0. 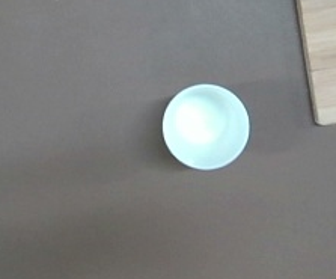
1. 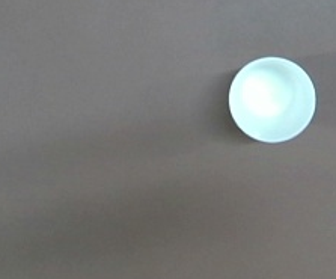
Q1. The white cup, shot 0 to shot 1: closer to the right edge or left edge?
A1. right edge

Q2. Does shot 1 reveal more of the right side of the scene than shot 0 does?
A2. no

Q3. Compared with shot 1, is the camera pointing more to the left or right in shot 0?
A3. right

